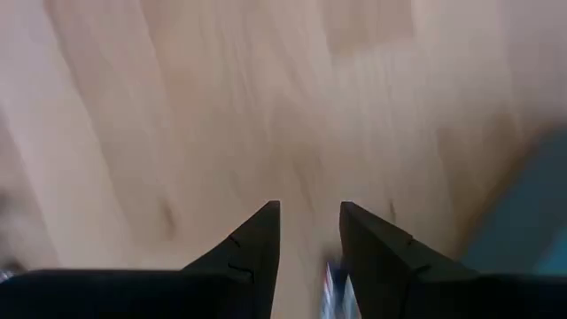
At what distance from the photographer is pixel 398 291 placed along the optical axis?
6.4cm

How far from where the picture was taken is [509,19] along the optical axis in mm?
155

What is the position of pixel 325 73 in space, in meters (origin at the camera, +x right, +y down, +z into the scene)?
(0.022, -0.049, 0.159)

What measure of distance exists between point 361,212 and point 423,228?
0.093 m

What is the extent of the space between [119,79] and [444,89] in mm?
182

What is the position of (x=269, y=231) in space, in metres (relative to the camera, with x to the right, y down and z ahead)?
(-0.004, 0.019, 0.078)

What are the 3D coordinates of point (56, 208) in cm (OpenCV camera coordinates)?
(-13.5, 2.8, 16.8)

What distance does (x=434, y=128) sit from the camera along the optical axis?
0.161 metres

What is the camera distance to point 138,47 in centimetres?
15.9

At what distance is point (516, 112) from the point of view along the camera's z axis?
0.159 meters

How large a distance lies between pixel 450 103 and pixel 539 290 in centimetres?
14.6

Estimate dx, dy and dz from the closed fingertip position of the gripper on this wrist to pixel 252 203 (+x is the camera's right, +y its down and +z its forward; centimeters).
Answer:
(-3.0, 0.6, 5.7)

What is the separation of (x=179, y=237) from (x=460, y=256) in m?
0.165

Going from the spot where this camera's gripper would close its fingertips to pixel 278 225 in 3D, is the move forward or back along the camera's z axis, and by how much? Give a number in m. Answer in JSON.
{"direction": "back", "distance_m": 0.021}

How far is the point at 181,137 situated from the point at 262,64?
62 mm

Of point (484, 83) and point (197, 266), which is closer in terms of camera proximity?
point (197, 266)

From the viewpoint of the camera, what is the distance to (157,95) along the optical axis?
161 millimetres

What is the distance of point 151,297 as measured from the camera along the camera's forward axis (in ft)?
0.117

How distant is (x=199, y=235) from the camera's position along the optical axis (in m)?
0.169

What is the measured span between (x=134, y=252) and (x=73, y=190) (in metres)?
0.051

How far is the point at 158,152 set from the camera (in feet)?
0.539

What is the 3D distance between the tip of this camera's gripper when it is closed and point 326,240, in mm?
66

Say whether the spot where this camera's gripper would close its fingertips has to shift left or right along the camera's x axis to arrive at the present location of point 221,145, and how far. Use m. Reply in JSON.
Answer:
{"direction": "left", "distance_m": 0.047}

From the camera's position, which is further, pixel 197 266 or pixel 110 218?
pixel 110 218

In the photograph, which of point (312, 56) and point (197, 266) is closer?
point (197, 266)
